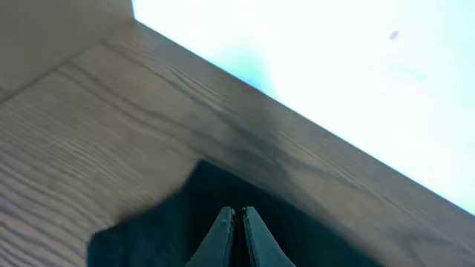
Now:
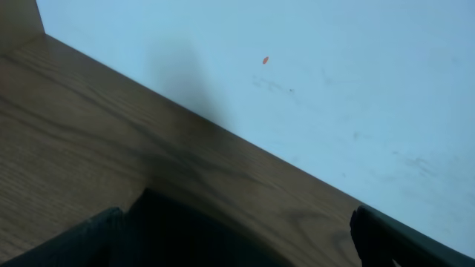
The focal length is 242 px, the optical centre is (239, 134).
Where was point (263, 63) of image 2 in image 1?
[391, 39]
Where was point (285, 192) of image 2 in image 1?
[391, 205]
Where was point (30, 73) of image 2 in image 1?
[122, 58]
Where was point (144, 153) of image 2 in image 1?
[229, 146]
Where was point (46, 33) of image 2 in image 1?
[136, 18]
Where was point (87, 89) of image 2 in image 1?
[172, 74]
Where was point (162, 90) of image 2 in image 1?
[247, 77]
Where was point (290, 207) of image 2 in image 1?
[399, 224]
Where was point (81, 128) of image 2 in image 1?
[167, 115]
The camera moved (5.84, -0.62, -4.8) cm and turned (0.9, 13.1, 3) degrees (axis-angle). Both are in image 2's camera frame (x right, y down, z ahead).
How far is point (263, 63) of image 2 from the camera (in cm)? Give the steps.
Same point in image 1: (391, 39)
Lens distortion: small
Without the rotation = (391, 39) rotated by (-0.9, -13.1, -3) degrees = (318, 47)
Parallax in x = 318 - 263 = 55 px
Pixels from centre = 318 - 239 = 79 px
Depth = (focal length * move right - pixels from centre * move ahead) / parallax = (242 * 5.84 - 79 * (-4.8)) / 55 = (1413.28 - (-379.2)) / 55 = 1792.48 / 55 = 32.6 cm
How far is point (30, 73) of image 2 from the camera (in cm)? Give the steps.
Same point in image 1: (122, 58)
Lens distortion: small
Without the rotation = (122, 58) rotated by (-0.9, -13.1, -3) degrees = (40, 59)
Parallax in y = 59 - 73 = -14 px
Pixels from centre = 59 - 134 = -75 px
Depth = (focal length * move down - pixels from centre * move ahead) / parallax = (242 * (-0.62) - (-75) * (-4.8)) / (-14) = (-150.04 - 360) / (-14) = -510.04 / (-14) = 36.4 cm
